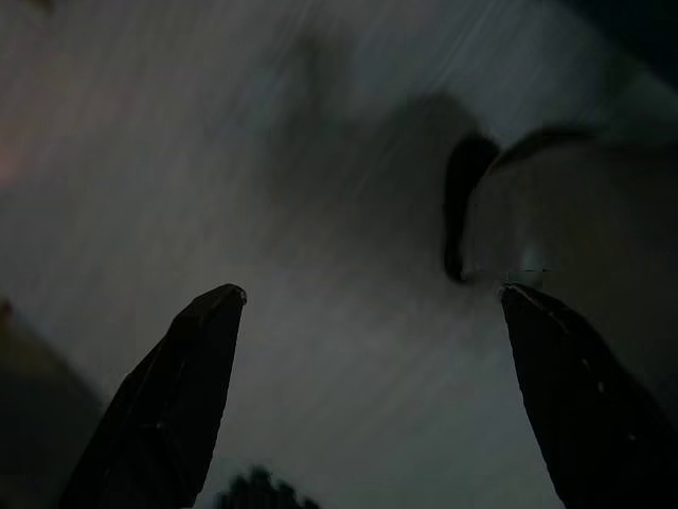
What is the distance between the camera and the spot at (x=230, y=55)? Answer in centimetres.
50.8 cm.
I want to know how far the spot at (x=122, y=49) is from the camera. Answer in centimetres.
51.7 cm.
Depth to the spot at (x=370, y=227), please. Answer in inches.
22.6 in.
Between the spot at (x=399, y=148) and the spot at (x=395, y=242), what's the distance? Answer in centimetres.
12.1 cm.
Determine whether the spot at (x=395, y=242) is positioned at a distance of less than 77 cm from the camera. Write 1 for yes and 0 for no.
1
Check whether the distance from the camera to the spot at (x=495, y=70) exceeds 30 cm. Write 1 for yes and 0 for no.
1
